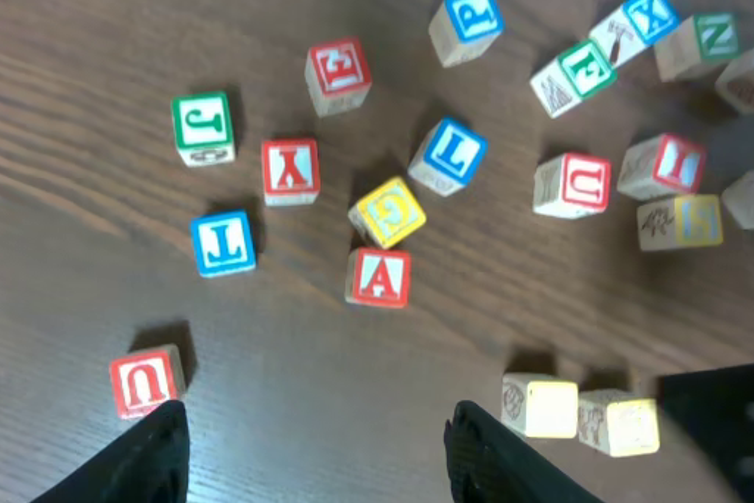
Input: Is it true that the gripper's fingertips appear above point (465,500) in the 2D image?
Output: yes
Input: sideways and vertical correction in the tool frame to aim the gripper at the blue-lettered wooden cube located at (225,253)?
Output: left by 1.8 inches, down by 1.4 inches
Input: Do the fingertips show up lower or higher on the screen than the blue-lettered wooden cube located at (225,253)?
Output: lower
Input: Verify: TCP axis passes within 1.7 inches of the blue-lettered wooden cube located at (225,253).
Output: no
